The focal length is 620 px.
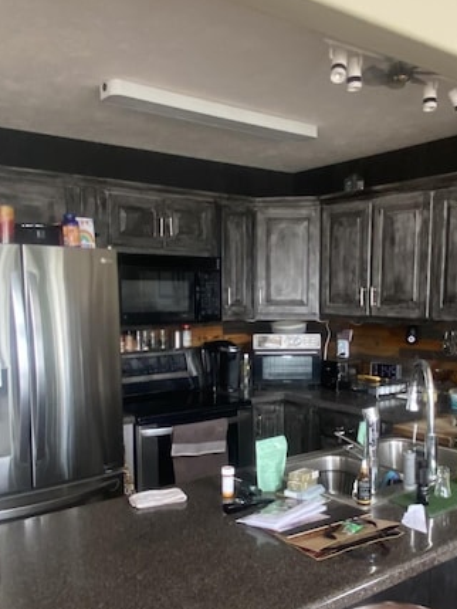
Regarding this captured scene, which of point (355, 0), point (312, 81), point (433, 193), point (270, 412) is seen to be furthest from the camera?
point (270, 412)

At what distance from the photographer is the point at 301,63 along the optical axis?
2541 mm

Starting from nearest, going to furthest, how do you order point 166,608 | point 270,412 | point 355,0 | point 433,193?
1. point 166,608
2. point 355,0
3. point 433,193
4. point 270,412

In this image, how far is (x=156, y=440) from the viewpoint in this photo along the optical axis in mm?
3607

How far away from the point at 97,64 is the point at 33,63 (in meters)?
0.25

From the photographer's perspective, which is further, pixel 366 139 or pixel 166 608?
pixel 366 139

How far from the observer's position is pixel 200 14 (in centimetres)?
216

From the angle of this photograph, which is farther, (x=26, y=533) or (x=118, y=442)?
(x=118, y=442)

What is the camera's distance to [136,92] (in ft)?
9.30

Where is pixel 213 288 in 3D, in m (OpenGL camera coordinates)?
(-0.09, 0.09, -4.27)

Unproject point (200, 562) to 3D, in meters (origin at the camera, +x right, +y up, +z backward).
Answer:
(-0.07, -0.64, -1.51)

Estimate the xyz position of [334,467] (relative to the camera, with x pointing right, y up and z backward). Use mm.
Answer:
(409, -632, -2338)

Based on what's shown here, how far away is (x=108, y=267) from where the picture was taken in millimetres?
3203

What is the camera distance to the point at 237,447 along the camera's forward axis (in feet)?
13.1

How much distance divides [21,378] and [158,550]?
4.95 feet

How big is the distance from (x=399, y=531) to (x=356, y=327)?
2.91 metres

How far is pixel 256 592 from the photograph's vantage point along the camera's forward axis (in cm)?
133

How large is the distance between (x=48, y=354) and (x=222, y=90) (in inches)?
56.6

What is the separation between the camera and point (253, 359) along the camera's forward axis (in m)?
4.52

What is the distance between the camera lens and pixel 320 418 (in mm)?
3964

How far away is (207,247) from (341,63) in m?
2.23

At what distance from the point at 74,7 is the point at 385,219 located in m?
2.27

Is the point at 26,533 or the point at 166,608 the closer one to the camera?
the point at 166,608
